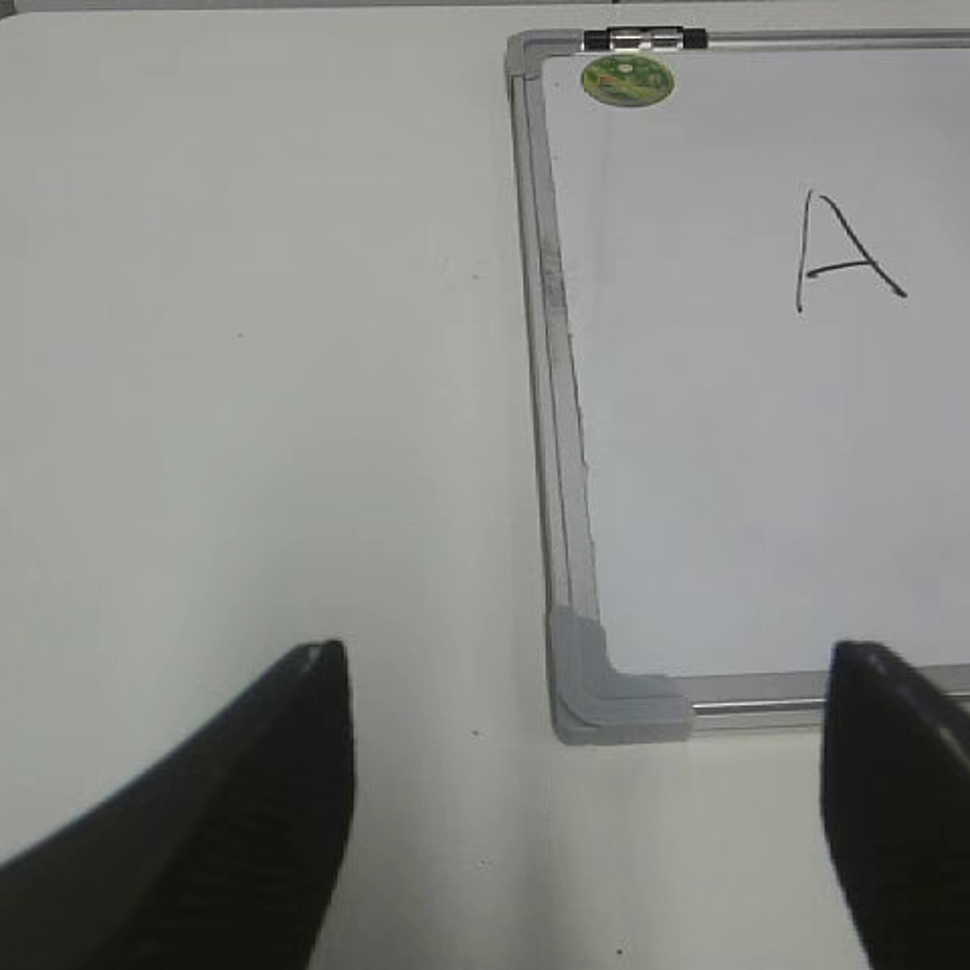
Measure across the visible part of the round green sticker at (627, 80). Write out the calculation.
Actual size ~ 5.9 cm
Edges: (583, 80), (673, 80)
Size in the image = 673 - 583 = 90 px
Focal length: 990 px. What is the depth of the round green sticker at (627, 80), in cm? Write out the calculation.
Depth = focal length * actual size / size in the image = 990 * 5.9 / 90 = 64.9 cm
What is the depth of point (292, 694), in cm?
10.1
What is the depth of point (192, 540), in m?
0.430
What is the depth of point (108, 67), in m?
0.651
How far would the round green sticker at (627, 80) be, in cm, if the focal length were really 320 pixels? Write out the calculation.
Depth = focal length * actual size / size in the image = 320 * 5.9 / 90 = 21.0 cm
